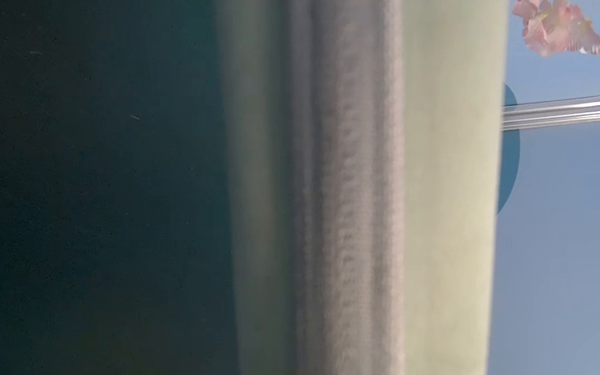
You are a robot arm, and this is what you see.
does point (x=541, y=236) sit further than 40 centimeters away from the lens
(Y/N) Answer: Y
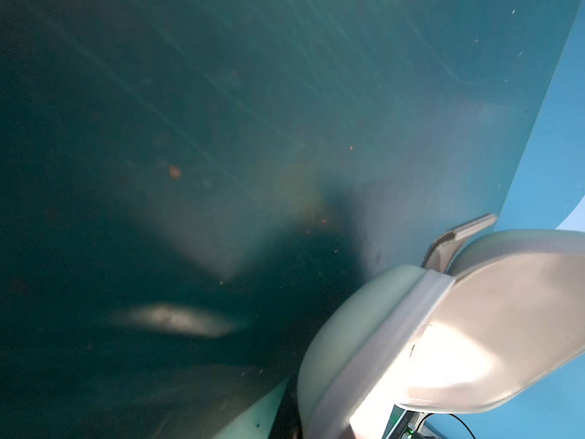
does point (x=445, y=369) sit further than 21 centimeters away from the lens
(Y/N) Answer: N
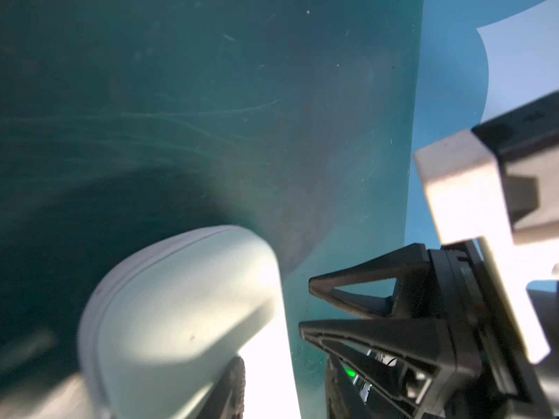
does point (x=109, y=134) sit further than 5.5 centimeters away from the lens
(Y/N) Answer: Y
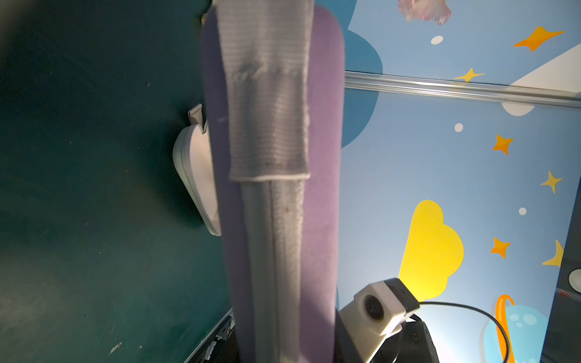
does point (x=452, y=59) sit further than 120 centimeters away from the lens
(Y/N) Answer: N
